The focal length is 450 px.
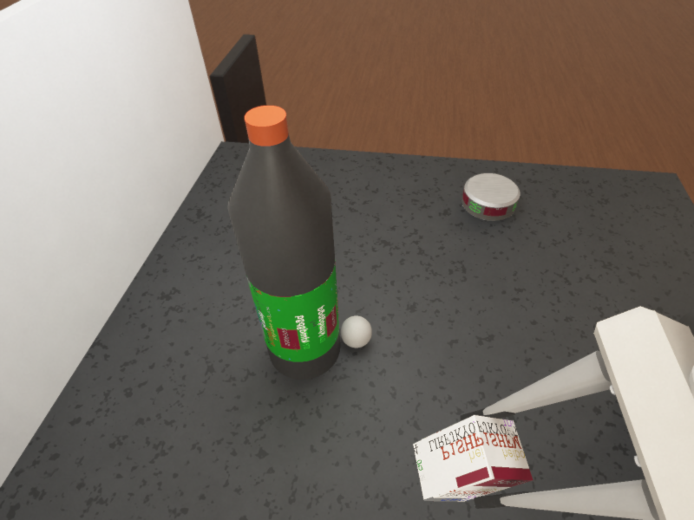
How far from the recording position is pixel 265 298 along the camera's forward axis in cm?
42.0

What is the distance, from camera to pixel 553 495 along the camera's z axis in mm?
252

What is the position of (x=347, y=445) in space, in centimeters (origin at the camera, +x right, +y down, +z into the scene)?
(0.0, 19.4, 47.0)

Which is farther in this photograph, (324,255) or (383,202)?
(383,202)

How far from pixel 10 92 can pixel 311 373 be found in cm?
40.8

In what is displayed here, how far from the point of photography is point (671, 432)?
0.202 m

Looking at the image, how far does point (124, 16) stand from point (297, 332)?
45.6 cm

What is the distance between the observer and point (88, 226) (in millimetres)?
536

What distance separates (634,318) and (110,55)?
1.984ft

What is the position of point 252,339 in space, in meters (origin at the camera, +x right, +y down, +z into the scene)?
(-0.118, 0.100, 0.563)

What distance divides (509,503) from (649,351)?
12.8 centimetres

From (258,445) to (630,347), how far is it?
373 millimetres

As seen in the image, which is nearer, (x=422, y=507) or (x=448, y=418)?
(x=422, y=507)

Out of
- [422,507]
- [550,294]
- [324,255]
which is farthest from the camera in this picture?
[550,294]

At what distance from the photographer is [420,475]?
319 mm

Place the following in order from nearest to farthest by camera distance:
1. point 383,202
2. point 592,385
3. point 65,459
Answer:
point 592,385 → point 65,459 → point 383,202

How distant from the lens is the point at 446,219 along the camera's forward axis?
70.7 cm

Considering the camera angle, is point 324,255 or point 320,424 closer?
point 324,255

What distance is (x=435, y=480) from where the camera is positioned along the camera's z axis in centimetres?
30.7

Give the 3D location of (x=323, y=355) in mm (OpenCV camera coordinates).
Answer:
(-27, 107, 501)

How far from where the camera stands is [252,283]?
1.371 feet

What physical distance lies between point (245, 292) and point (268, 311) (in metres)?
0.191

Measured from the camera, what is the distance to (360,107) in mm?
2648
